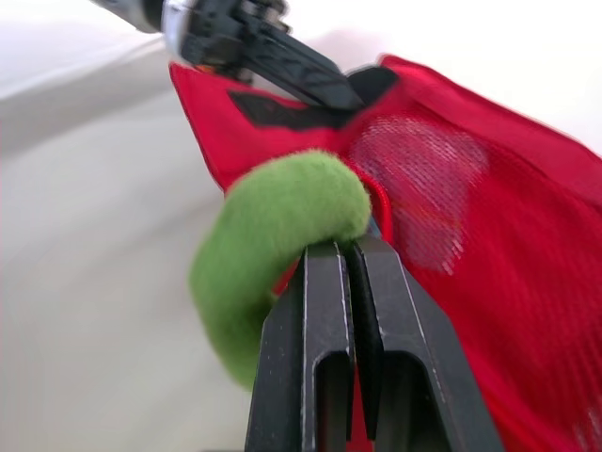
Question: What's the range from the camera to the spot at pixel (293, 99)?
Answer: 8.5 inches

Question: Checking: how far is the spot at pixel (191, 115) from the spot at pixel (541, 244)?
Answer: 5.6 inches

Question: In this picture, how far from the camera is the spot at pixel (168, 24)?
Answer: 8.3 inches

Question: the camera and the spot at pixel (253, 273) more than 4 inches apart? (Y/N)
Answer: N

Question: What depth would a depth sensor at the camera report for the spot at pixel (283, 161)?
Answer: 3.6 inches

